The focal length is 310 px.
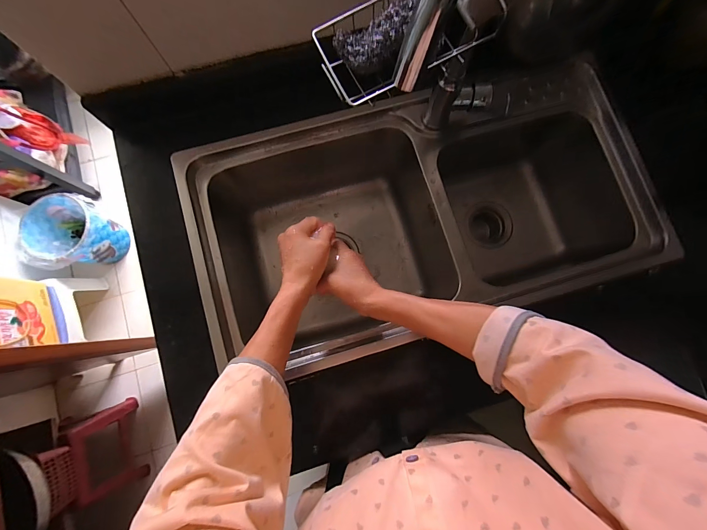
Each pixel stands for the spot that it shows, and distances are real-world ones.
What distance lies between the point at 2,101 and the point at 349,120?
4.203 ft

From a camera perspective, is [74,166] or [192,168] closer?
[192,168]

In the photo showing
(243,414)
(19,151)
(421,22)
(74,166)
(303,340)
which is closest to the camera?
(421,22)

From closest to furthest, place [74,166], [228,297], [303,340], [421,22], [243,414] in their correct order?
1. [421,22]
2. [243,414]
3. [228,297]
4. [303,340]
5. [74,166]

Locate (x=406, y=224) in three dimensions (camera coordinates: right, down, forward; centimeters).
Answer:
(11.9, -9.1, 69.1)

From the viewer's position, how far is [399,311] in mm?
360

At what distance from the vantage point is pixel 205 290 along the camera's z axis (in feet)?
1.544

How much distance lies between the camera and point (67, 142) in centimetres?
121.0

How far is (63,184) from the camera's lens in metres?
1.129

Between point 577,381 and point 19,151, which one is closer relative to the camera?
point 577,381

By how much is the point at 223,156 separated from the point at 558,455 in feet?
1.895

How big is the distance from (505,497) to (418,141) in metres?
0.503

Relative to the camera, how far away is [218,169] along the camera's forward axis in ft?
1.702

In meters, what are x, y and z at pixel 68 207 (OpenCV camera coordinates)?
(-1.009, -0.203, 1.096)

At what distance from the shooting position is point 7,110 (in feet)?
3.306

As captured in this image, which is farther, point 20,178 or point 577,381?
point 20,178

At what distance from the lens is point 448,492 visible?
10.08 inches

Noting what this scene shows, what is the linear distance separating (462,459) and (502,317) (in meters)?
0.141

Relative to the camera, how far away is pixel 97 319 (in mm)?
1136

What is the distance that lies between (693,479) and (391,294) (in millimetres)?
256

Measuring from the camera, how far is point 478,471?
0.274m

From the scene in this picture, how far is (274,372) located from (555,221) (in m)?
0.657

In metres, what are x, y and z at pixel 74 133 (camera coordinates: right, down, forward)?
(-1.129, -0.534, 1.251)
